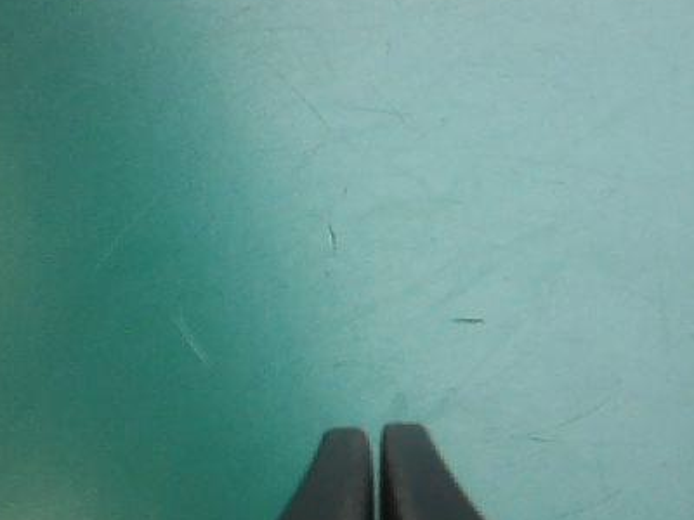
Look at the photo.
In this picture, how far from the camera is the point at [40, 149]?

28.9 cm

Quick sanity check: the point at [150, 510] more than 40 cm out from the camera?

no

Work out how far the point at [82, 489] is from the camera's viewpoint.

25.6 cm

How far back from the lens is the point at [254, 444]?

25.6 cm

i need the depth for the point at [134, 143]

28.8 cm

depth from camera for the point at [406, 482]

9.7 cm

